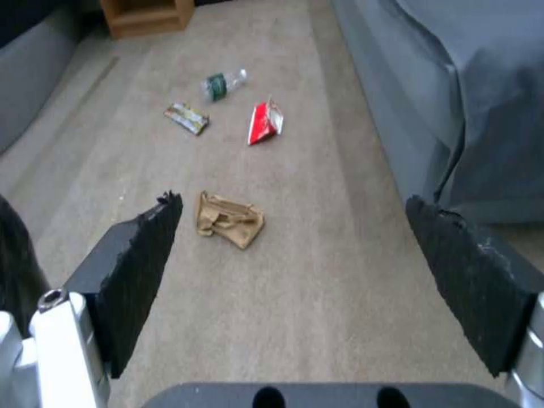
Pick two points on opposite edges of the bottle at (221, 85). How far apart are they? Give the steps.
True size ≈ 17.3 cm
Endpoints: (202, 91), (247, 77)
Size in pixels = sqrt((247 - 202)^2 + (91 - 77)^2) = 47 px
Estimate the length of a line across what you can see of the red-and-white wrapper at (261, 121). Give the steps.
True size ≈ 10.6 cm
Endpoints: (250, 126), (281, 113)
Size in pixels = sqrt((281 - 250)^2 + (126 - 113)^2) = 34 px
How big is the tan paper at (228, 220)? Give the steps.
True size ≈ 15.2 cm
Endpoints: (196, 209), (259, 231)
Size in pixels = sqrt((259 - 196)^2 + (231 - 209)^2) = 67 px
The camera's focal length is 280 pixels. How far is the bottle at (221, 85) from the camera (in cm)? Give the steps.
Depth = focal length * true size / size in pixels = 280 * 17.3 / 47 = 103.1 cm
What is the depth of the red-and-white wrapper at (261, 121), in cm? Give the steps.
Depth = focal length * true size / size in pixels = 280 * 10.6 / 34 = 87.3 cm
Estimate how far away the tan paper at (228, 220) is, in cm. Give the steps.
Depth = focal length * true size / size in pixels = 280 * 15.2 / 67 = 63.5 cm
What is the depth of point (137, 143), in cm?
89.6
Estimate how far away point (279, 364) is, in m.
0.466
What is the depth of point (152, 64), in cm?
125.4
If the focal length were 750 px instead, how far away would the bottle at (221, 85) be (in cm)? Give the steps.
Depth = focal length * true size / size in pixels = 750 * 17.3 / 47 = 276.1 cm
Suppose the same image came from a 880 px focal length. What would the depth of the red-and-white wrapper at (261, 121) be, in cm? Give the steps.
Depth = focal length * true size / size in pixels = 880 * 10.6 / 34 = 274.4 cm
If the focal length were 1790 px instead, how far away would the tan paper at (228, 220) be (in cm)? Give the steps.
Depth = focal length * true size / size in pixels = 1790 * 15.2 / 67 = 406.1 cm
